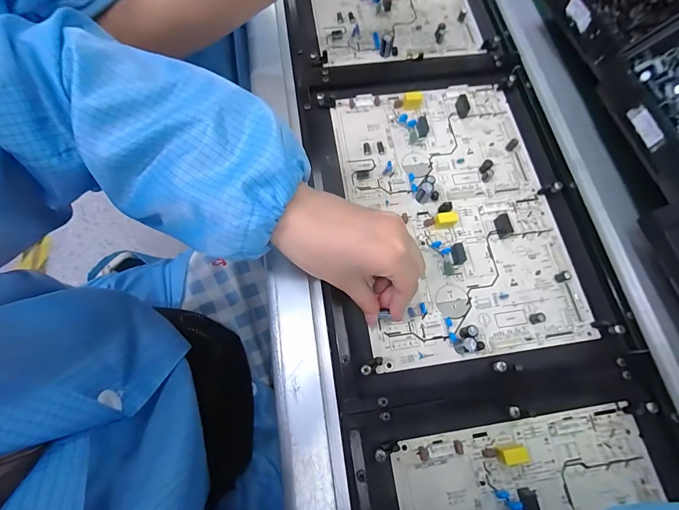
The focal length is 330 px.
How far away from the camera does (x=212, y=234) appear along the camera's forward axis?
0.215m

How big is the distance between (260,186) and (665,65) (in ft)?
1.225

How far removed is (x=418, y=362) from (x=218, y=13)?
14.71 inches

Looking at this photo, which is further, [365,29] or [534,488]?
[365,29]

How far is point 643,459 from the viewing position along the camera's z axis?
259 mm

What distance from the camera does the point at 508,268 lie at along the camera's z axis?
0.309 m

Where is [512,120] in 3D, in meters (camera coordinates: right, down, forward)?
(0.192, -0.150, 0.368)

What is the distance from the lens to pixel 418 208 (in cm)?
32.7

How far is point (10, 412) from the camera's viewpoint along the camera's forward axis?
162 millimetres

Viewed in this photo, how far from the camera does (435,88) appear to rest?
377 millimetres

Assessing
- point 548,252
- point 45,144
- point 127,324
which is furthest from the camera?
point 548,252

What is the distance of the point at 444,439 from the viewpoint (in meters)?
0.257

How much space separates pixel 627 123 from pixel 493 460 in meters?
0.323

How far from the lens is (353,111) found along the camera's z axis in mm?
367

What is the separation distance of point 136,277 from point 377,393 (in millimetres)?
370

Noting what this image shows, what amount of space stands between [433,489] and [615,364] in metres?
0.182

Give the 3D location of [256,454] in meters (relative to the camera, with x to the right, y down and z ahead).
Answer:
(-0.103, 0.248, 0.411)

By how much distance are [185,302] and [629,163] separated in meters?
0.526

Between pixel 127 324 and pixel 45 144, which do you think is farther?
pixel 127 324

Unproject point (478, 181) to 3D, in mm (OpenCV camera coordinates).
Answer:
(143, -75, 339)

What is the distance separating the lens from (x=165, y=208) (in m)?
0.230

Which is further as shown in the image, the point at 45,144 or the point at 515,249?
the point at 515,249

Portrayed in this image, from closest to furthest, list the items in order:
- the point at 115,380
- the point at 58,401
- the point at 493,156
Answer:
the point at 58,401 < the point at 115,380 < the point at 493,156
